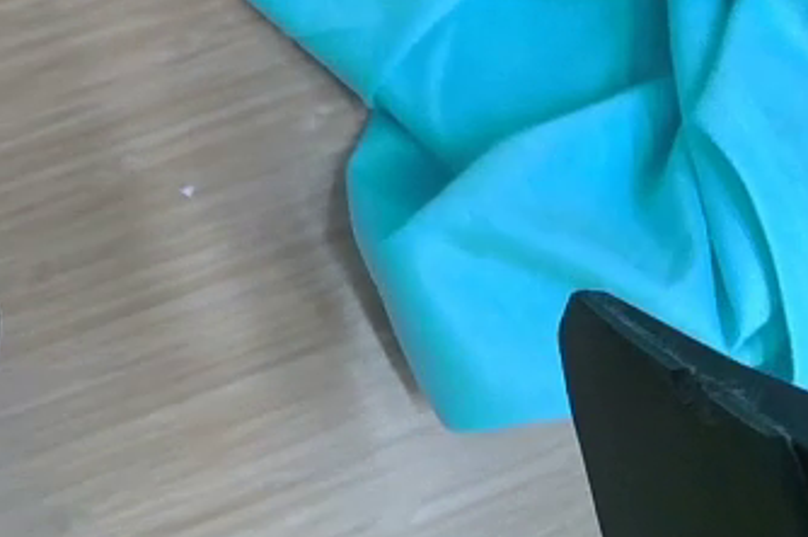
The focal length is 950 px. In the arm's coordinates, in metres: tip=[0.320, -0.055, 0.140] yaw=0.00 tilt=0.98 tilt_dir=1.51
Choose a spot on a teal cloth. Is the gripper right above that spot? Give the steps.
Teal cloth: pixel (705, 35)
Going straight down, the gripper lands at: (249, 295)
Offset right in the picture ≈ 0.121 m
Offset up in the picture ≈ 0.071 m
Picture right, in the arm's axes = (cos(yaw), sin(yaw)) = (cos(0.00), sin(0.00)) = (1.000, 0.000)
Picture up, in the arm's axes = (-sin(yaw), cos(yaw)) = (0.000, 1.000)
Move = offset right × picture right + offset up × picture up = 0.121 × (1.000, 0.000) + 0.071 × (0.000, 1.000) = (0.121, 0.071) m
Goal = tip + move = (0.320, -0.055) + (0.121, 0.071) = (0.441, 0.016) m
Distance to move = √(0.121² + 0.071²) = 0.140 m
Lined up (within 0.02 m)? 0.140 ≥ 0.02, so no
